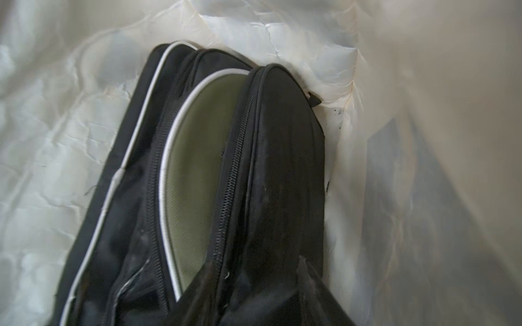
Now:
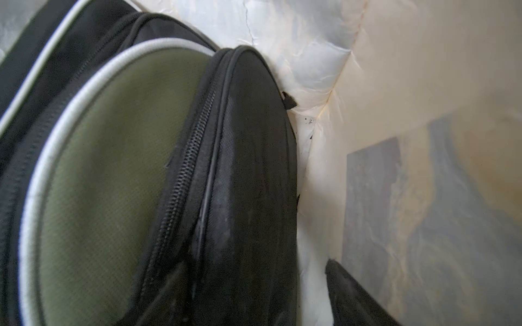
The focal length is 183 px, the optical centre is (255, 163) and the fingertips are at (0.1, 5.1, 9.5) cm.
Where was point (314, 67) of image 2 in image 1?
[330, 65]
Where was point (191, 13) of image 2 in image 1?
[230, 41]
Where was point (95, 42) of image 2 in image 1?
[173, 79]
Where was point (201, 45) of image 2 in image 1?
[239, 69]
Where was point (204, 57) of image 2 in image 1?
[242, 77]
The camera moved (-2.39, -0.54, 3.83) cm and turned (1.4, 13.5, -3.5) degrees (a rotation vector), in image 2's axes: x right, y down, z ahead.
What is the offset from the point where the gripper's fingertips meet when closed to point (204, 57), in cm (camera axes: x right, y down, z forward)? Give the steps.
Match in image 1: (242, 77)
Lens distortion: small
With the camera's turn undone = (242, 77) rotated by (-1.4, -13.5, 3.5) degrees = (203, 77)
Parallax in y = 77 - 57 = 20 px
Pixels from centre = 77 - 163 = -86 px
Depth = (focal length * move down - pixels from centre * move ahead) / parallax = (183 * (-0.54) - (-86) * 3.83) / 20 = (-98.82 - (-329.38)) / 20 = 230.56 / 20 = 11.5 cm
Right of the camera ~ -3.2 cm
Down from the camera ~ -6.3 cm
From the fingertips = (right, down, depth) - fingertips = (-3.2, -6.3, 11.5) - (0.1, 5.1, 9.5) = (-3.3, -11.4, 2.0) cm
Would closing now pinch that exact spot? no
